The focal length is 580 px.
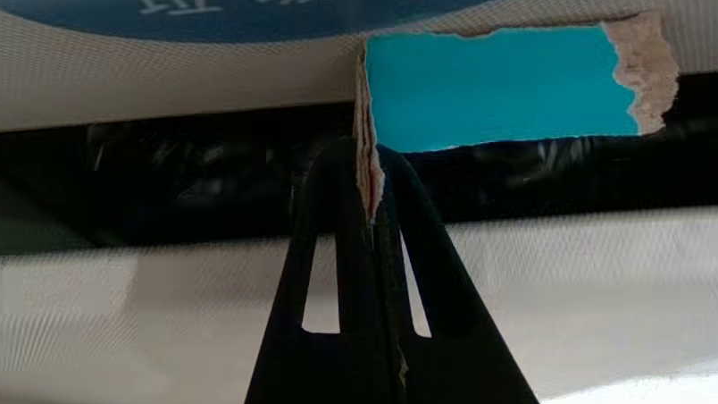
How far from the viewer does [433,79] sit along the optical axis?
0.119 metres

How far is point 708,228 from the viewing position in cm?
15.5

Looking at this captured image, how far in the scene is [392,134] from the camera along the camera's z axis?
123mm

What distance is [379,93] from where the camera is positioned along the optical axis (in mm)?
119

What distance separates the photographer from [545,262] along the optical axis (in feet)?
0.504

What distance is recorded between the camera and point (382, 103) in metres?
0.119

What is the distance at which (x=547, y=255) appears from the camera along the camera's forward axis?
0.504ft

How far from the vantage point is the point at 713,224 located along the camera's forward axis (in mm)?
155

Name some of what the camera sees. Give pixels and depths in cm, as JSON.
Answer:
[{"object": "scrap", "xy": [496, 88], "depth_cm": 12.1}]
